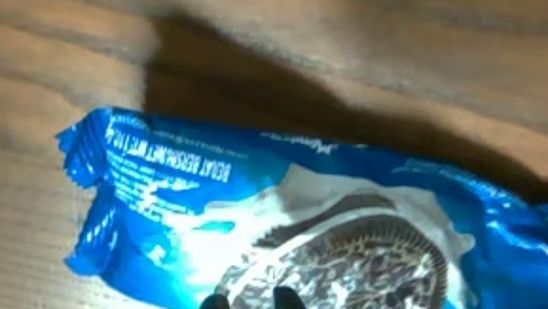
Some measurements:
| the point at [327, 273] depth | 130 mm |
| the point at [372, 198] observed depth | 130 mm |
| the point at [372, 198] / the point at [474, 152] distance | 33 mm |
